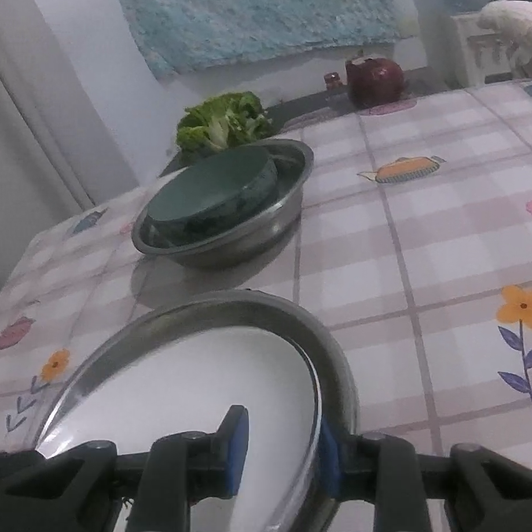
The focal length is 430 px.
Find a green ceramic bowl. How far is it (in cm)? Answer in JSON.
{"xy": [218, 192], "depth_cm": 32.7}
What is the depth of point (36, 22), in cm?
122.9
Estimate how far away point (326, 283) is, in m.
0.293
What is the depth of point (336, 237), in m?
0.326
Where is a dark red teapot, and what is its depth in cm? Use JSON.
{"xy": [375, 80], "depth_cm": 57.2}
